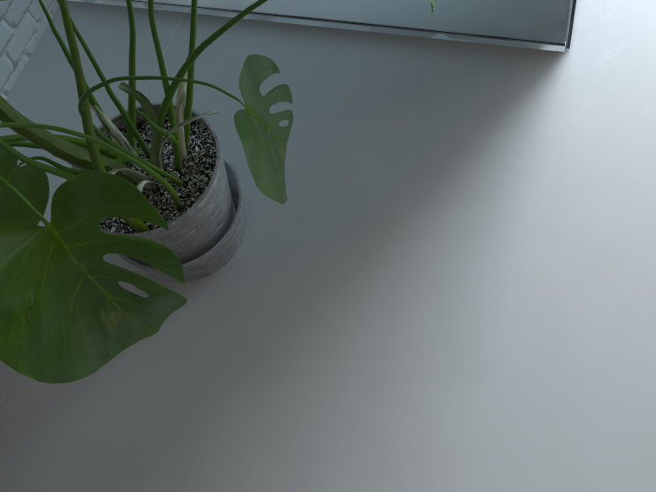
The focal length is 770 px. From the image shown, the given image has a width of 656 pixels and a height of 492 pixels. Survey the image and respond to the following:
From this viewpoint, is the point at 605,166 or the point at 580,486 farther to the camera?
the point at 605,166

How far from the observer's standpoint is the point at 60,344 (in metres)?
0.87

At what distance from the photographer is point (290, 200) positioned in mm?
1733

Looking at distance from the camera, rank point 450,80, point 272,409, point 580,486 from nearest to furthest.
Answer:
point 580,486 < point 272,409 < point 450,80

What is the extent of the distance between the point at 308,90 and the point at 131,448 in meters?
0.89

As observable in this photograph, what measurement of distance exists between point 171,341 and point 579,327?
0.83 m

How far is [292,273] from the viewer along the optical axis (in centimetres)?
165

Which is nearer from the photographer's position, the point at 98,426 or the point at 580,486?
the point at 580,486

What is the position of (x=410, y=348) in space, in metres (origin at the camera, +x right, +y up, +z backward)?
(0.16, -0.20, -1.54)

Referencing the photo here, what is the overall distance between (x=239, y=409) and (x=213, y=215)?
38 cm

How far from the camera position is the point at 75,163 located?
1.33 metres

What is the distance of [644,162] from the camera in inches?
63.5

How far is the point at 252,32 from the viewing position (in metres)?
1.97

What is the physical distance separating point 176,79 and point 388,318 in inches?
28.5

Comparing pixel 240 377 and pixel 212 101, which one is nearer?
pixel 240 377

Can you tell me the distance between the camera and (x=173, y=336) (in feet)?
5.40

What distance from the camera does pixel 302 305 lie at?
162 cm

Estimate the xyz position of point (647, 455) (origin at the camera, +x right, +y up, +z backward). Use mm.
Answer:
(565, -369, -1379)

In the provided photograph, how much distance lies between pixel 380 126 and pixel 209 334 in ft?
2.00

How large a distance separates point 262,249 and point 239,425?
37cm

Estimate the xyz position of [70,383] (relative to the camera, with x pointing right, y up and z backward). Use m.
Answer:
(-0.53, -0.28, -1.64)

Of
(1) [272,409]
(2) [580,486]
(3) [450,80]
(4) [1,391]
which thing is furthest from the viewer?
(3) [450,80]

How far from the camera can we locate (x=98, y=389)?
5.34 ft
